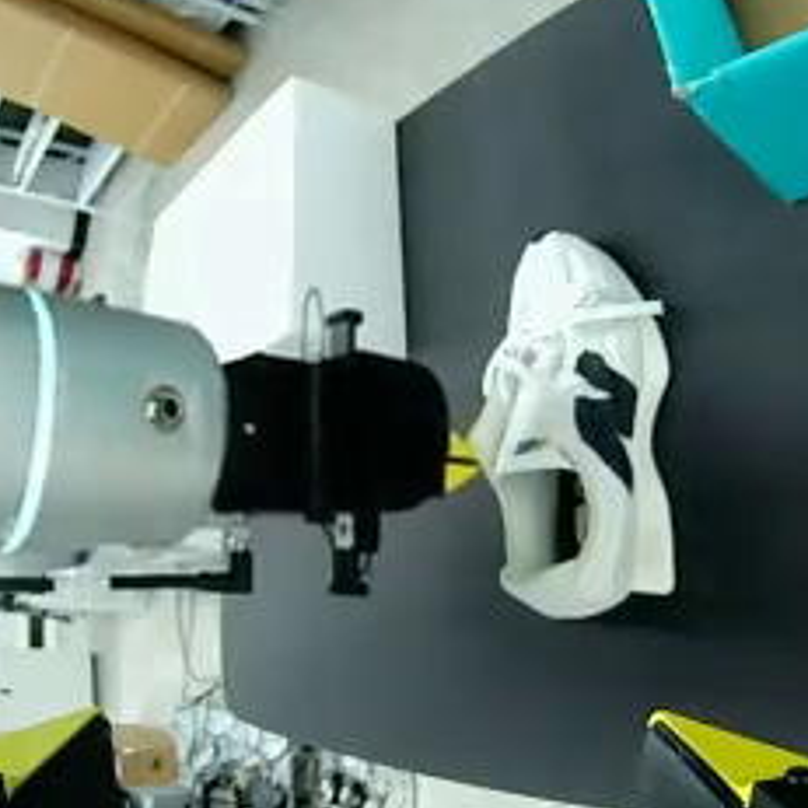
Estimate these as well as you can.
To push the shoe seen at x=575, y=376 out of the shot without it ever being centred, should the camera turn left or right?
Left.
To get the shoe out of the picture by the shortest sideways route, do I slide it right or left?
Right.
